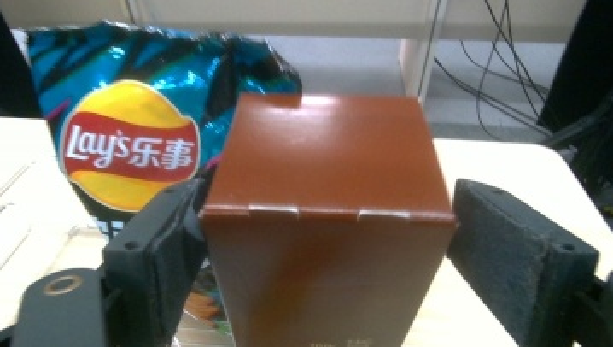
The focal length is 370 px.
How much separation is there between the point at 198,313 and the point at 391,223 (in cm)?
17.9

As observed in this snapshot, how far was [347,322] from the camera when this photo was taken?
3.45 inches

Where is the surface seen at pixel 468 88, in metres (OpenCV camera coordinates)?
(0.768, -0.405, 1.787)

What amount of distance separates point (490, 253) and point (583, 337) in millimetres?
21

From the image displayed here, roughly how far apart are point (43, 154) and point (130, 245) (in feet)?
1.42

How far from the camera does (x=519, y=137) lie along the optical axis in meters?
1.51

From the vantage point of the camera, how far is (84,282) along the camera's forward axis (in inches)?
2.37

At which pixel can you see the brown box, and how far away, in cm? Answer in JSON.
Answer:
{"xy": [325, 228], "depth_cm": 6.6}

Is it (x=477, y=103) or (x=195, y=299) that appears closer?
(x=195, y=299)

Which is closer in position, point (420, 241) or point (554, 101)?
point (420, 241)

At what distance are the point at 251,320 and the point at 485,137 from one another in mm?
1611

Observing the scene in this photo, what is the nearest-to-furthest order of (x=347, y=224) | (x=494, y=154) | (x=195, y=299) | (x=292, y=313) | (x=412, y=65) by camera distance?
(x=347, y=224)
(x=292, y=313)
(x=195, y=299)
(x=494, y=154)
(x=412, y=65)

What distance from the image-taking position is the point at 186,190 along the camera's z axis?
0.288 ft

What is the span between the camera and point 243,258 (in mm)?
72

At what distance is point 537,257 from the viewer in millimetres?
70

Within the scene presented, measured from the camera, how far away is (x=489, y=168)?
0.39 meters

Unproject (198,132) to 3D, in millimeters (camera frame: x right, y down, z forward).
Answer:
(-43, -16, 148)

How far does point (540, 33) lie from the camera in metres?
1.36
